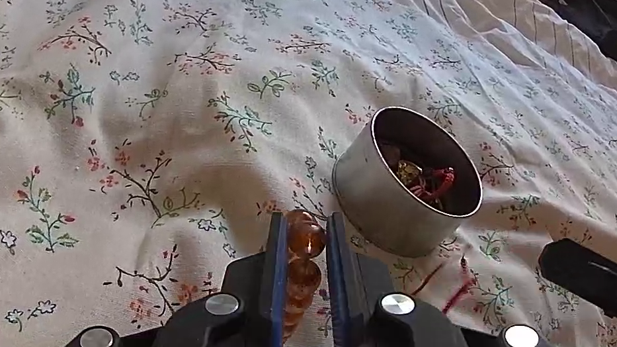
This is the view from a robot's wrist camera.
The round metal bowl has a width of 91 mm.
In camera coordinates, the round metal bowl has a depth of 246 mm.
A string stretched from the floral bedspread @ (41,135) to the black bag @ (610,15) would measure 1207 mm.
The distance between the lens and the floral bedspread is 207 mm.
